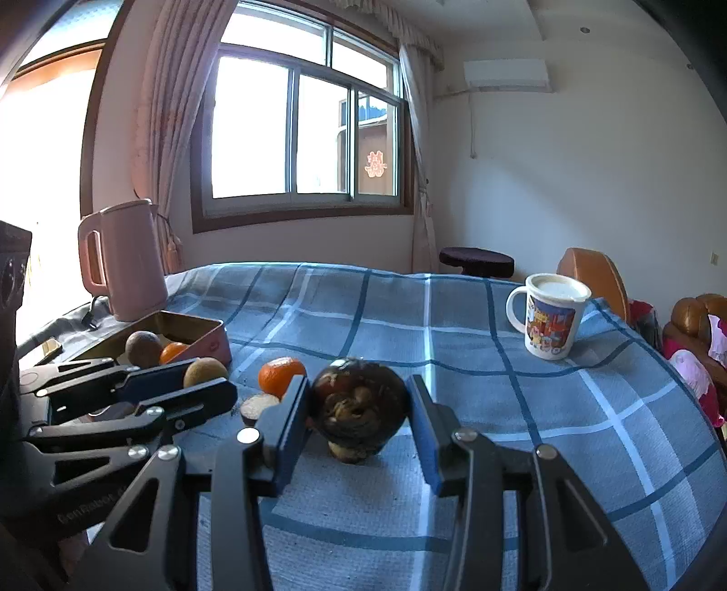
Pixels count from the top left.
Ranking pixel (384, 125) and pixel (123, 231) by depth, the farther comes out as pixel (384, 125).
The 3D distance between pixel (322, 182) and pixel (384, 125) comes to 3.0 feet.
A string stretched from pixel (530, 131) to pixel (483, 228) would measure 3.4 feet.
Of pixel (395, 93) and pixel (530, 131), the shallower in depth is pixel (530, 131).
Depth-wise, of pixel (550, 248) and pixel (483, 228), the nearer is pixel (550, 248).
In camera coordinates, pixel (322, 182) has a depth of 5.6 feet.
